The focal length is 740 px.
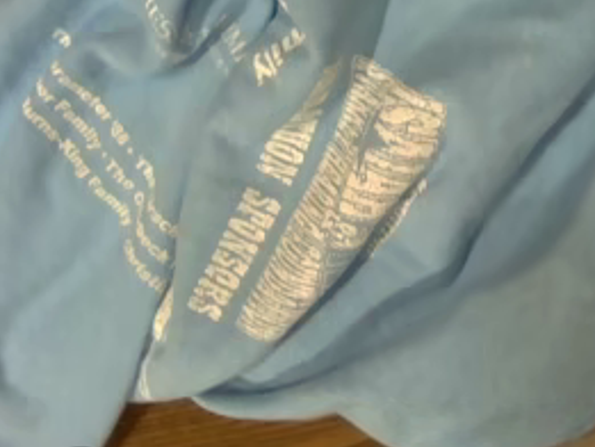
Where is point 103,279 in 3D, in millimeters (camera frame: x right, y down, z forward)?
(-65, 19, 264)

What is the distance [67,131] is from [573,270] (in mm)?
173

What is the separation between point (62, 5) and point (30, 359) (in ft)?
0.417

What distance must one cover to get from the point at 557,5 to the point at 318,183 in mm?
82

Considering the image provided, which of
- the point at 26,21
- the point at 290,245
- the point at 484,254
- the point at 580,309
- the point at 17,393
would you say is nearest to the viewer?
the point at 580,309

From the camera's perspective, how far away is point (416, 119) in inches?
7.64

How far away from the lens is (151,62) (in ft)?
0.807

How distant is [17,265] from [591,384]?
0.199 meters

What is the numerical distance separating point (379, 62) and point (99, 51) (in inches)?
4.10

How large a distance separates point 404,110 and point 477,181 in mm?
27

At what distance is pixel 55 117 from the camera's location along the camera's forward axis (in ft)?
0.863

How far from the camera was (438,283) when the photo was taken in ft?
0.680

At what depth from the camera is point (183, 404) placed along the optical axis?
300 mm

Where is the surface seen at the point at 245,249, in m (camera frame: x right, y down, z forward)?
(-0.015, 0.008, 0.231)

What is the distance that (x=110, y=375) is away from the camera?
27.7 cm

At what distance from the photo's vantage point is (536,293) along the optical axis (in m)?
0.181

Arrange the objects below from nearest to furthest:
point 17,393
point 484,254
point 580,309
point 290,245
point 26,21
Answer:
point 580,309 < point 484,254 < point 290,245 < point 26,21 < point 17,393

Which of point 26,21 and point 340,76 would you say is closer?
point 340,76

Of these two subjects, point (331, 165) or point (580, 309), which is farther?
point (331, 165)

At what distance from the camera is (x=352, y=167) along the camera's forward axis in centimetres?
20.7

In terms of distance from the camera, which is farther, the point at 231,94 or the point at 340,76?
the point at 231,94

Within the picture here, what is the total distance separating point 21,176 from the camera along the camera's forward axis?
270 millimetres

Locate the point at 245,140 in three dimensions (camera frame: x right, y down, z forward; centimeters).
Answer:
(-1.5, -2.5, 22.7)
